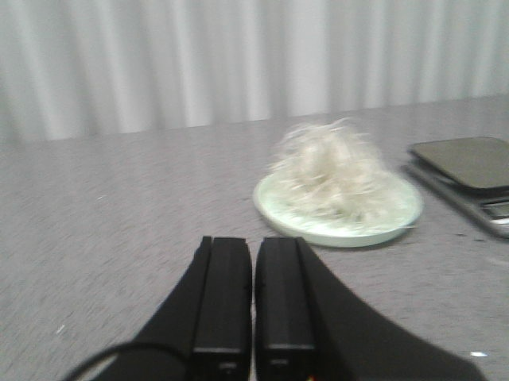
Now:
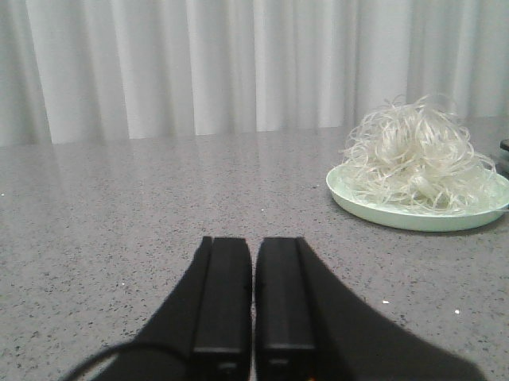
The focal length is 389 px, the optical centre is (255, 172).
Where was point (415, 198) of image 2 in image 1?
[335, 213]
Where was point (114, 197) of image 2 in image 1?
[40, 223]
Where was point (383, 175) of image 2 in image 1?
[308, 192]
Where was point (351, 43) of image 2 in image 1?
[276, 37]
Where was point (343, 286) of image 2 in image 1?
on the gripper
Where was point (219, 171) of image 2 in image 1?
[151, 182]
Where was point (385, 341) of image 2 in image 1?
on the gripper
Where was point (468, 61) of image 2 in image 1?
[384, 55]
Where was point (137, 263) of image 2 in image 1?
[71, 309]
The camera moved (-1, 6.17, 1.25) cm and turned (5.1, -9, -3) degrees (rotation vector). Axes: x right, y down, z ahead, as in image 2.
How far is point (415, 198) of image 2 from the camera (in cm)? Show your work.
Match in image 1: (335, 213)
Lens distortion: small
Corrected for the turn = (335, 213) rotated by (-5.1, 9, 3) degrees = (400, 257)
Shift in y = 257 - 198 = 59 px
Pixels from centre = 257 - 172 = 85 px
Depth = (focal length * move down - pixels from centre * move ahead) / shift = (389 * 6.17 - 85 * 1.25) / 59 = (2400.13 - 106.25) / 59 = 2293.88 / 59 = 38.9 cm
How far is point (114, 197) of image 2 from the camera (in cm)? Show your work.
Match in image 1: (40, 223)
Lens distortion: small
Corrected for the turn = (40, 223) rotated by (-5.1, 9, 3) degrees = (109, 245)
Shift in y = 245 - 197 = 48 px
Pixels from centre = 245 - 172 = 73 px
Depth = (focal length * move down - pixels from centre * move ahead) / shift = (389 * 6.17 - 73 * 1.25) / 48 = (2400.13 - 91.25) / 48 = 2308.88 / 48 = 48.1 cm
